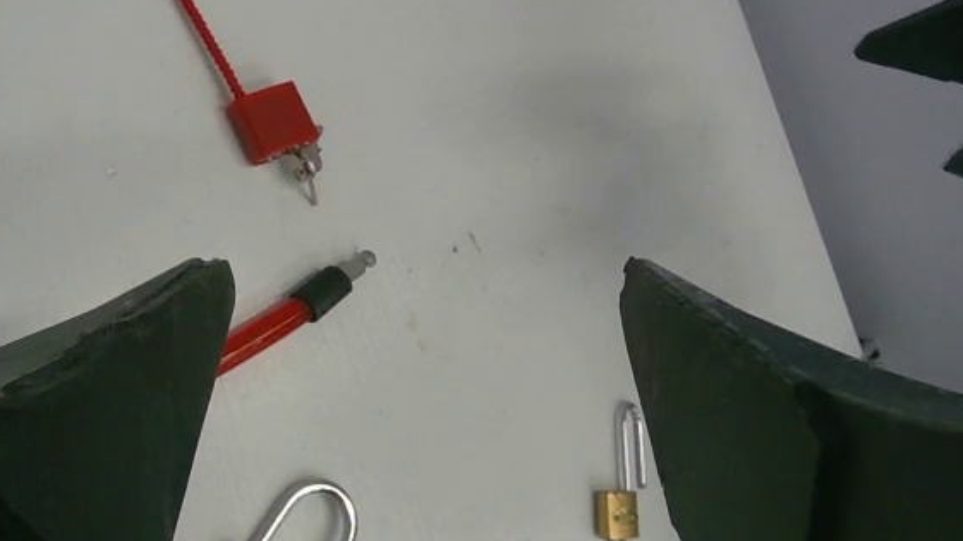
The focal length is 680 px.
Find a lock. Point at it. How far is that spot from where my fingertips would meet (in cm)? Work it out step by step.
Where the fingertips would meet: pixel (421, 274), depth ~ 14.9 cm
Lock: pixel (617, 504), depth ~ 39.7 cm
Ahead = object depth - fingertip depth = 39.7 - 14.9 = 24.8 cm
Right of the fingertips ~ 11.6 cm
Down from the fingertips ~ 16.7 cm
Straight-line distance = sqrt(ahead**2 + right**2 + down**2) = sqrt(24.8**2 + 11.6**2 + 16.7**2) = 32.1 cm
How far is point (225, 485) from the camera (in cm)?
27.4
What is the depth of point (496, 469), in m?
0.362
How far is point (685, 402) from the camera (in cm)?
11.0
